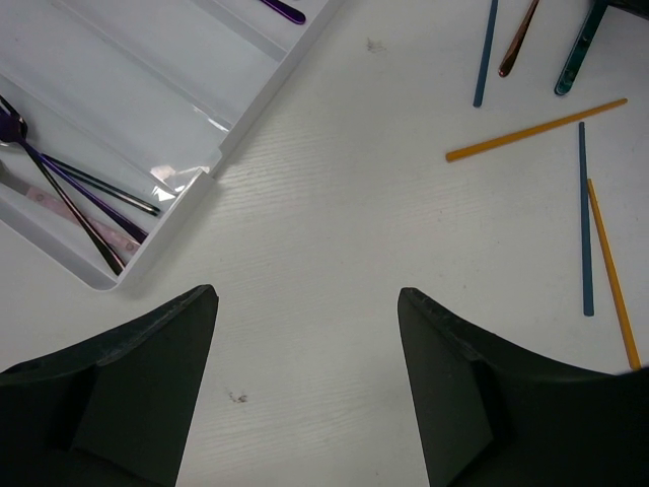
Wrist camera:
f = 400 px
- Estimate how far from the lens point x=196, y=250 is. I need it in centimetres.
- 36.6 centimetres.
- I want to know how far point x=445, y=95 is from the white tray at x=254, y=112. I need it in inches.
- 7.2 inches.
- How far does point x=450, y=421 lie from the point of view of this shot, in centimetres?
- 9.0 centimetres.
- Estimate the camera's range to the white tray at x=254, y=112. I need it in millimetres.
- 351 millimetres.
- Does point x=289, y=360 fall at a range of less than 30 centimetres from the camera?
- No.
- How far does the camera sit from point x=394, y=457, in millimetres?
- 364 millimetres.
